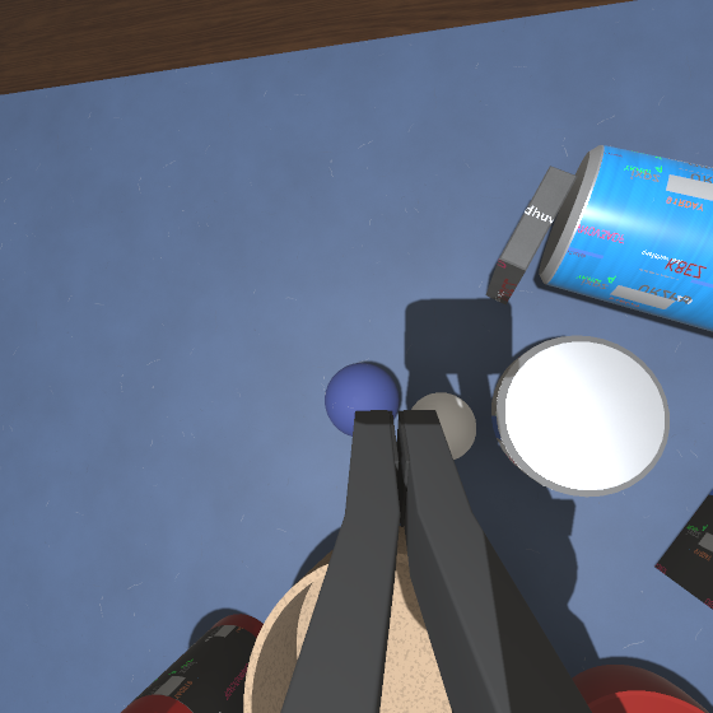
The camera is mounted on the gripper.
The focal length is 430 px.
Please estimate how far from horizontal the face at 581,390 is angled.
~0 deg.
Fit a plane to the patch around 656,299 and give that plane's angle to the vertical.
~16 deg.
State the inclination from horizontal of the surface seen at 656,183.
~11 deg.
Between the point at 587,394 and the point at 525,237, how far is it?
~0.088 meters.
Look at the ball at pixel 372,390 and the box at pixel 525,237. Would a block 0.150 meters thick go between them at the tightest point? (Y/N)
N.
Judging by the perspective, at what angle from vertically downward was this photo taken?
~13 deg.
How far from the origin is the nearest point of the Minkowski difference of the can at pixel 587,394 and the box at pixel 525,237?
~0.032 meters.
